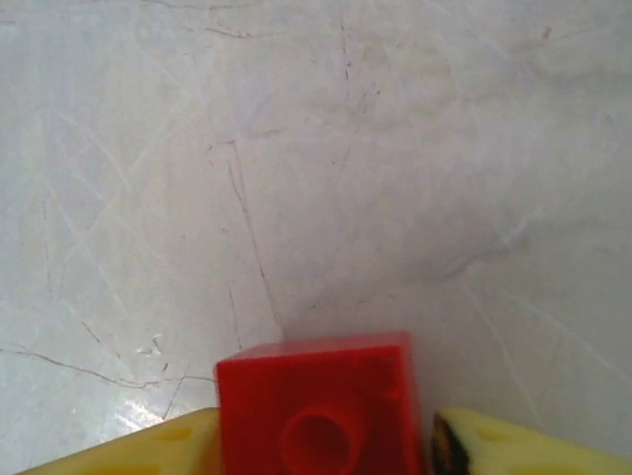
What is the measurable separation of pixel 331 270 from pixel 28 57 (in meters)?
0.095

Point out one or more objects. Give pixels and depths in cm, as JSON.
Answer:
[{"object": "red lego", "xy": [317, 379], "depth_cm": 7.6}]

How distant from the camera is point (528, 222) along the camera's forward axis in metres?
0.092

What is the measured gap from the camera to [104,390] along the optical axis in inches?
4.54

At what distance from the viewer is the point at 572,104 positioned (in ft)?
0.299

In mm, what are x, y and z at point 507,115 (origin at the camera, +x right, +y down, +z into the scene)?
(37, -23, 94)

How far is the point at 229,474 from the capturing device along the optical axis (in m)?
0.078

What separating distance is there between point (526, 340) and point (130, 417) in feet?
0.290

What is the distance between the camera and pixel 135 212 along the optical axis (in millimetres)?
115

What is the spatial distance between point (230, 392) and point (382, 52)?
0.237ft

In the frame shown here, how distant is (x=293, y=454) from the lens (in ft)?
0.248

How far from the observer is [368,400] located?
76 millimetres

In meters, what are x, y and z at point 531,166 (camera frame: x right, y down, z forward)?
(0.041, -0.014, 0.093)

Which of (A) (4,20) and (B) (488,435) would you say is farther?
(A) (4,20)

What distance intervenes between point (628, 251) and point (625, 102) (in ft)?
0.090

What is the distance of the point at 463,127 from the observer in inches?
3.79

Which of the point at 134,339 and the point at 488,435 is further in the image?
the point at 134,339

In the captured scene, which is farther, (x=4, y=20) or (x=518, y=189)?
(x=4, y=20)
